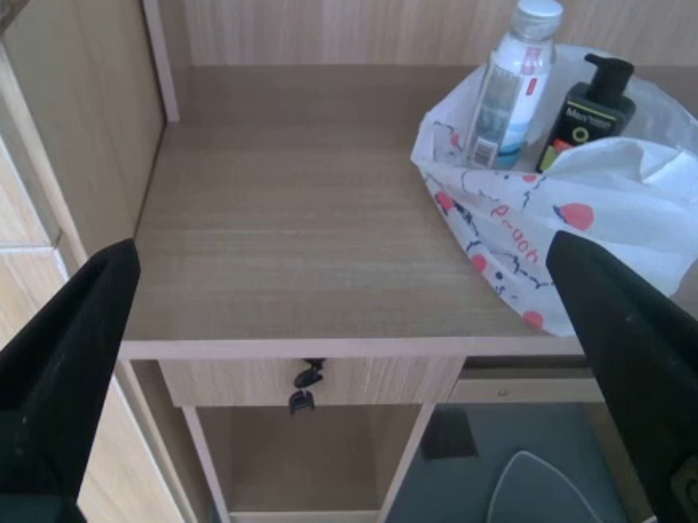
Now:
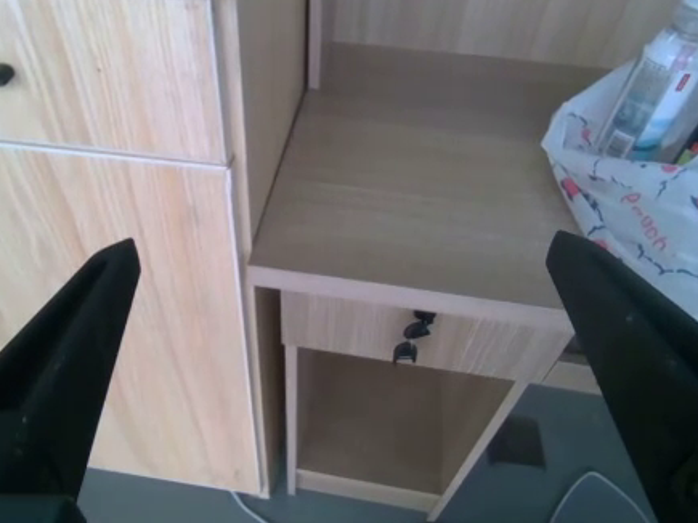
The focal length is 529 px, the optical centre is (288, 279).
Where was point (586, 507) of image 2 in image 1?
[520, 488]
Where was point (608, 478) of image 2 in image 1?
[538, 455]
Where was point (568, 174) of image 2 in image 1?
[442, 186]
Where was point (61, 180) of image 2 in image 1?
out of view
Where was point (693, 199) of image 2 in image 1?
[556, 209]
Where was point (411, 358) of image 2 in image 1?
[308, 404]
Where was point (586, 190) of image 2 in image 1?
[459, 203]
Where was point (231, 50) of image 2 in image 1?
[21, 120]
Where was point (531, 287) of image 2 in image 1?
[419, 317]
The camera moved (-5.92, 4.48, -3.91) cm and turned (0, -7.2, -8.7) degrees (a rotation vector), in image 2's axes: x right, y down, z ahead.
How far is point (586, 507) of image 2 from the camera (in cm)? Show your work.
Match in image 1: (520, 488)
Lens distortion: small
With the camera's turn undone = (520, 488) rotated by (0, 7.2, 8.7) degrees = (566, 541)
Parallax in y = 541 - 507 = 34 px
Pixels from centre = 541 - 279 = 262 px
Depth = (focal length × move down - pixels from centre × move ahead) / parallax = (529 × 4.48 - 262 × (-3.91)) / 34 = (2369.92 - (-1024.42)) / 34 = 3394.34 / 34 = 99.8 cm
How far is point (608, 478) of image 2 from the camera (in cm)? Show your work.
Match in image 1: (538, 455)
Lens distortion: small
With the camera's turn undone = (538, 455) rotated by (0, 7.2, 8.7) degrees = (592, 510)
Parallax in y = 510 - 478 = 32 px
Pixels from centre = 510 - 279 = 231 px
Depth = (focal length × move down - pixels from centre × move ahead) / parallax = (529 × 4.48 - 231 × (-3.91)) / 32 = (2369.92 - (-903.21)) / 32 = 3273.13 / 32 = 102.3 cm
